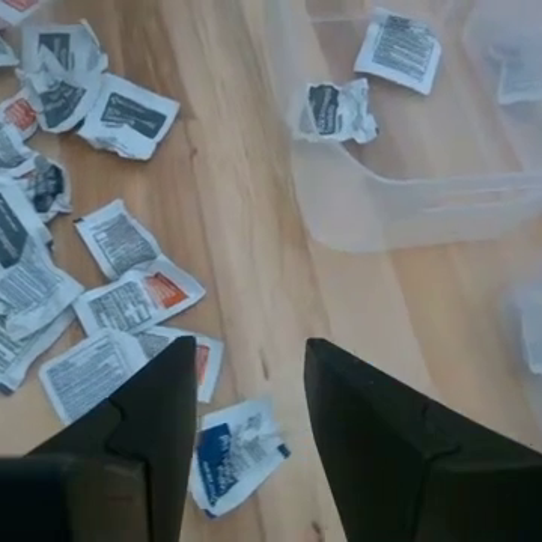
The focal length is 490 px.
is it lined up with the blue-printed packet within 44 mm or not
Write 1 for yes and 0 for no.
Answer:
0
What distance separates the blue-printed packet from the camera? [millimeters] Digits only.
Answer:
225
